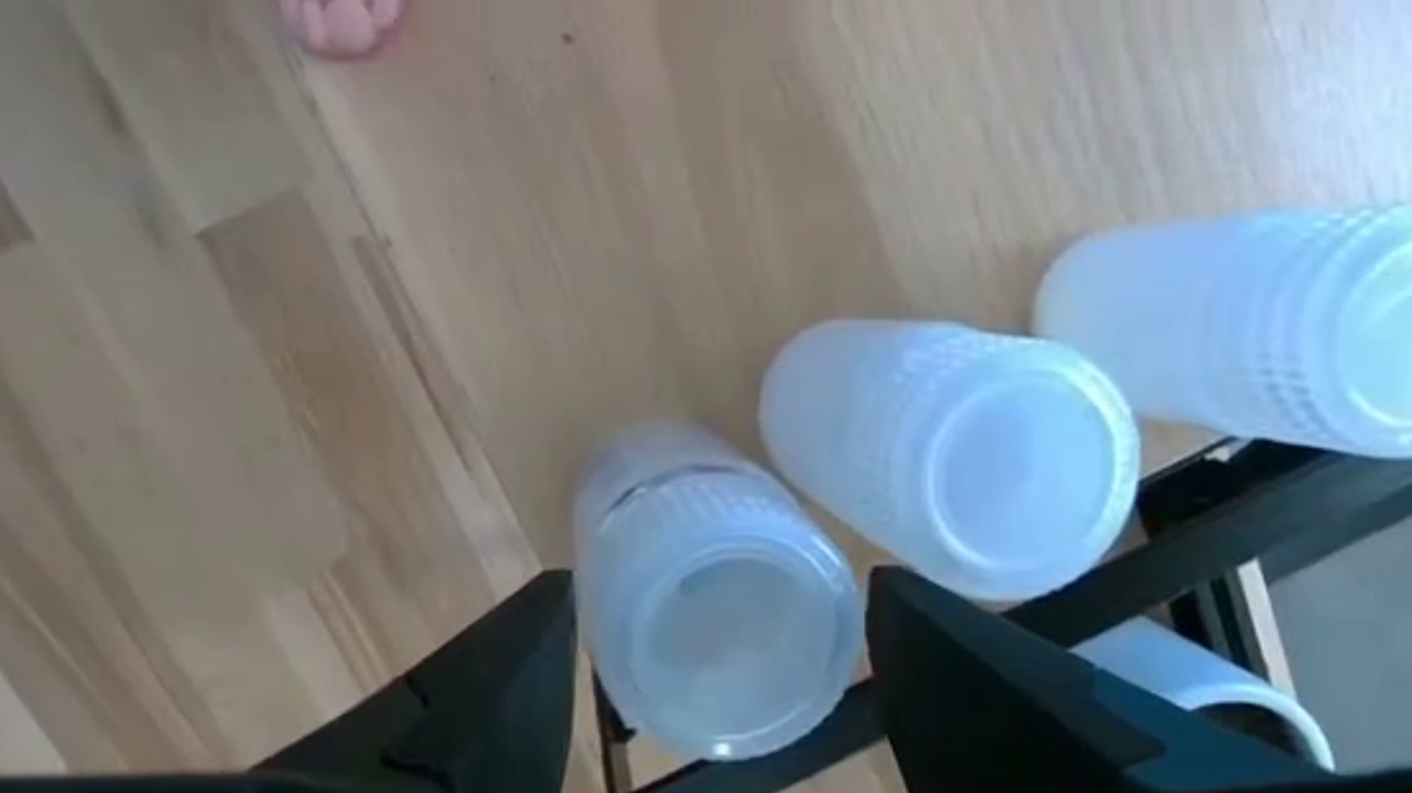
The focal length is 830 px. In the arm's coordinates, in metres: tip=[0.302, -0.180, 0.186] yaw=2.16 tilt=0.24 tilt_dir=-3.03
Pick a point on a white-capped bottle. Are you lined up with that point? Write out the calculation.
White-capped bottle: pixel (714, 620)
Where the gripper would land: (735, 599)
Error right in the picture ≈ -0.004 m
Error up in the picture ≈ -0.001 m
Picture right, in the arm's axes = (cos(yaw), sin(yaw)) = (cos(2.16), sin(2.16)) = (-0.556, 0.831)
Picture up, in the arm's axes = (-sin(yaw), cos(yaw)) = (-0.831, -0.556)
Move = error right · picture right + error up · picture up = -0.004 · (-0.556, 0.831) + (-0.001) · (-0.831, -0.556) = (0.003, -0.003) m
New position = tip + move = (0.302, -0.180) + (0.003, -0.003) = (0.305, -0.183) m
Length of the move = √(0.003² + (-0.003)²) = 0.004 m
Lined up (within 0.02 m)? 0.004 < 0.02, so yes
